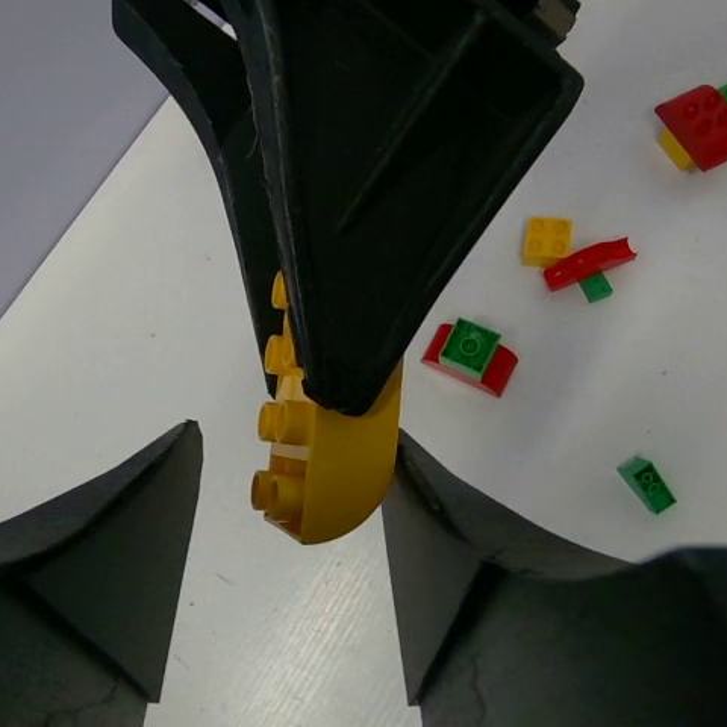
If an object sitting exactly at the photo's centre swapped places with the green brick at x=641, y=476, which way would the green brick at x=641, y=476 move, right or left?
1) left
2) right
1
Suppose the red lego at x=705, y=124 were carried across to the other side of the gripper. Would the gripper then be to the left of it, as the camera sees it?
1) yes
2) no
2
Are both of these false from the camera's view: 'the red lego at x=705, y=124 is right of the gripper' and 'the gripper is left of the red lego at x=705, y=124'?
1) yes
2) no
2
If you convert top-origin pixel y to y-up coordinates using y' = height - y, which has the smaller y', the red lego at x=705, y=124 or the green brick at x=641, y=476?
1) the red lego
2) the green brick
2
